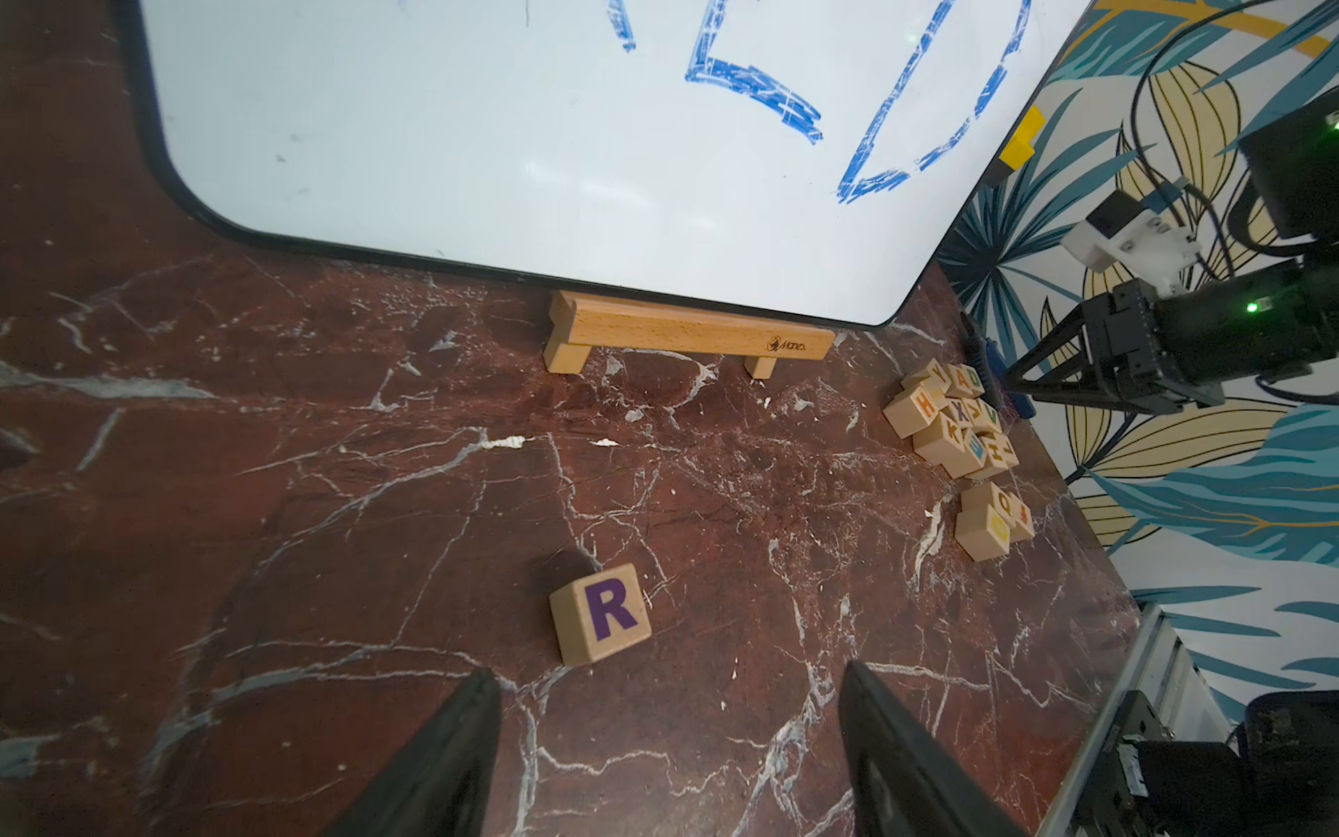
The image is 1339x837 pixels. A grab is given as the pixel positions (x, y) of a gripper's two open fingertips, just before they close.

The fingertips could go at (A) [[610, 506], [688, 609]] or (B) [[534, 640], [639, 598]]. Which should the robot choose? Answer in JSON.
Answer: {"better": "B", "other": "misses"}

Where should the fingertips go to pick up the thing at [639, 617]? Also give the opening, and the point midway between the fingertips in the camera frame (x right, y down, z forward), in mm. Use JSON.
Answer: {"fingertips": [[502, 653], [660, 589]], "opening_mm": 78, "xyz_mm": [-34, 83, 207]}

